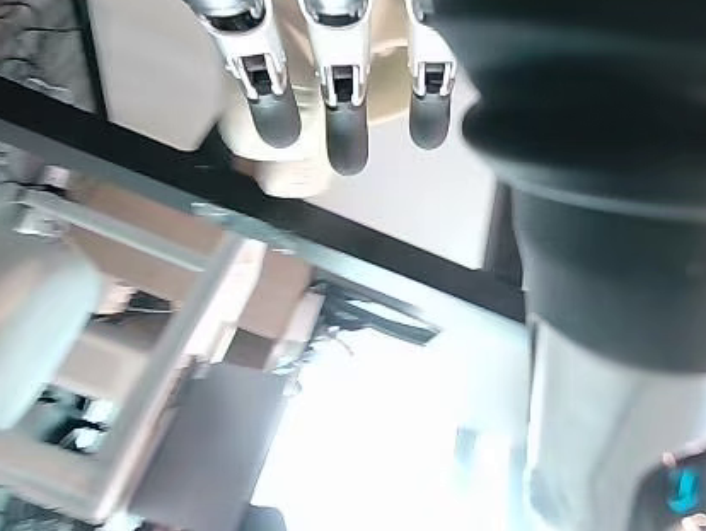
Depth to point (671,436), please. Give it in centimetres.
6.7 centimetres
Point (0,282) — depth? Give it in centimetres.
90.1 centimetres
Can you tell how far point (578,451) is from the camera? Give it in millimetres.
79 millimetres
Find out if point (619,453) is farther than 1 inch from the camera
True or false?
True
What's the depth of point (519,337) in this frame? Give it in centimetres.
26.6 centimetres
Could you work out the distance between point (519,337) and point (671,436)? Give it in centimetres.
20.5 centimetres
